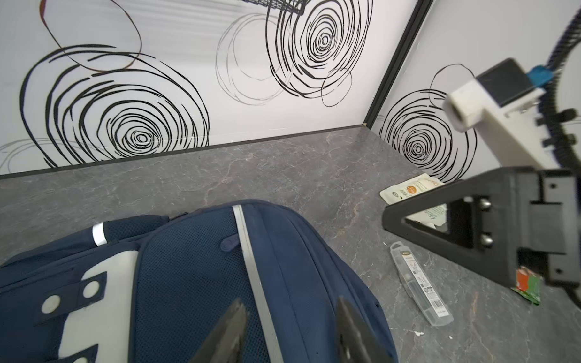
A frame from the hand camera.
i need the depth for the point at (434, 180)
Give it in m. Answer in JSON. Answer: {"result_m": 0.608}
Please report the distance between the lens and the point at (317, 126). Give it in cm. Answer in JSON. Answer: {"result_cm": 75.1}
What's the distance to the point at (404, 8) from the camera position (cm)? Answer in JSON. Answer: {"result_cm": 63.4}
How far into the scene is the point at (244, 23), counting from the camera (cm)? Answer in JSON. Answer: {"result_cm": 46.3}
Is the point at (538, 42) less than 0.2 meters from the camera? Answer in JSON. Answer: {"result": false}
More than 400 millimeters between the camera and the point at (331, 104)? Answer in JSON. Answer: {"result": true}
